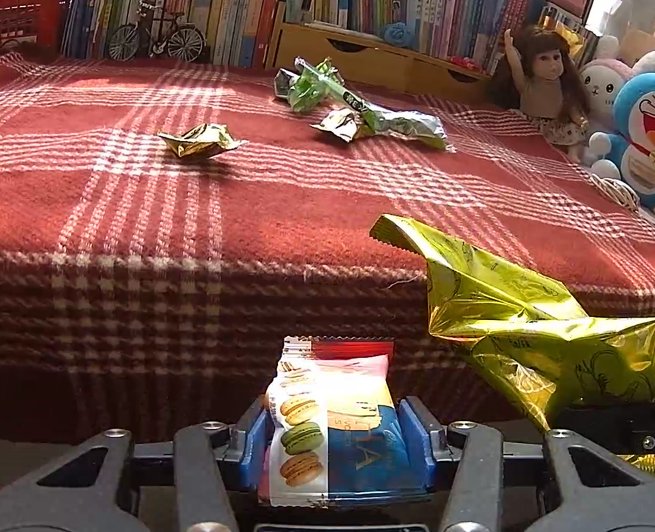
Input: Which of these is closer to the viewer: the surface at [328, 484] or the surface at [64, 137]?
Output: Going with the surface at [328, 484].
Input: Which of these is closer to the viewer: the surface at [55, 121] or the surface at [648, 173]?
Output: Going with the surface at [55, 121].
Input: Which of these is closer to the viewer: the surface at [47, 136] or the surface at [422, 288]?
Output: Going with the surface at [422, 288].
Input: Estimate the distance between the camera and the surface at [143, 433]. Report lengths in inches.
Output: It's 9.8 in away.
